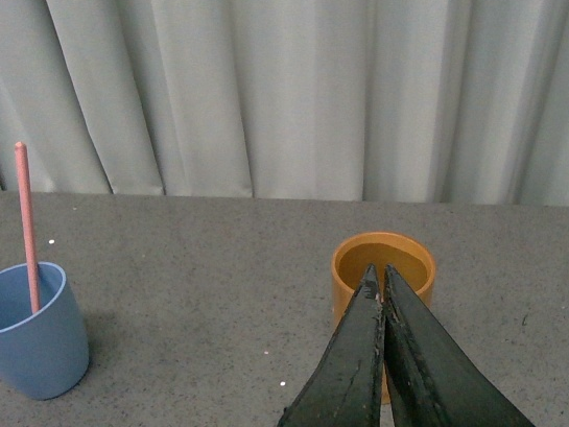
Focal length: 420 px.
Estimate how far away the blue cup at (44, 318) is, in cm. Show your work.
Real size ≈ 11.8 cm
Endpoints: (44, 262), (44, 399)
Size in pixels = 399 - 262 = 137 px
Distance from the camera = focal length * real size / size in pixels = 420 * 11.8 / 137 = 36.2 cm
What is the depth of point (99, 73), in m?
0.54
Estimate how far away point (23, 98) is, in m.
0.57
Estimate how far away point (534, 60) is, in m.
0.53
